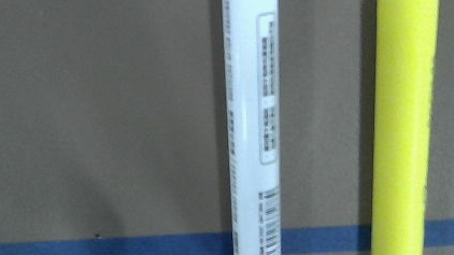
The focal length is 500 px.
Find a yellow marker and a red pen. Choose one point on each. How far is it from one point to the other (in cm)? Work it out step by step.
Yellow marker: at (405, 138), depth ≈ 14.6 cm
Red pen: at (250, 116), depth ≈ 14.5 cm
Difference in the image plane ≈ 4.6 cm
Depth difference = 14.6 - 14.5 = 0.1 cm
Straight-line distance = sqrt(difference in the image plane^2 + depth difference^2) = sqrt(4.6^2 + 0.1^2) = 4.6 cm
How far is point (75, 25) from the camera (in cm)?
15.4
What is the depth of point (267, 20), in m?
0.14
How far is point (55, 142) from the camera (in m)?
0.17
